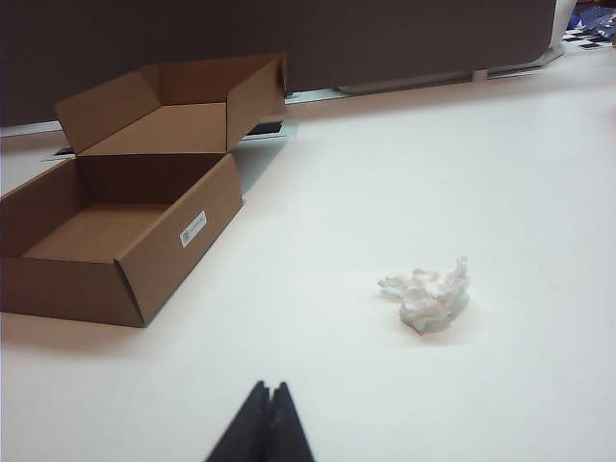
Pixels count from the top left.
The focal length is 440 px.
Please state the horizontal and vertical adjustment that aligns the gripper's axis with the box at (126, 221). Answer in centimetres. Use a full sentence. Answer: Aligning the claw with the box at (126, 221) in the tool frame takes 19.8 cm left and 15.6 cm down.
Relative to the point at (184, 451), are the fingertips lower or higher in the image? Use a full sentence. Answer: In the image, the fingertips appear higher than the point at (184, 451).
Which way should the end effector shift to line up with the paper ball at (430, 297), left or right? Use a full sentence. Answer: Relative to the end effector, the paper ball at (430, 297) falls on the right.
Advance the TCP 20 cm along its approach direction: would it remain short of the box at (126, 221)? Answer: yes
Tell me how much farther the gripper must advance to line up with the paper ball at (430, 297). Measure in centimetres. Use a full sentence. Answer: The gripper's remaining advance to be level with the paper ball at (430, 297) is 17.1 cm.
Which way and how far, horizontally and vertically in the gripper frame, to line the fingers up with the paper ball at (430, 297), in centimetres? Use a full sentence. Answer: The in-plane displacement from the gripper axis to the paper ball at (430, 297) amounts to 8.6 cm right and 11.5 cm down.
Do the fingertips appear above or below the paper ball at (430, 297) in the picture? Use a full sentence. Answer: In the picture, the fingertips are below the paper ball at (430, 297).
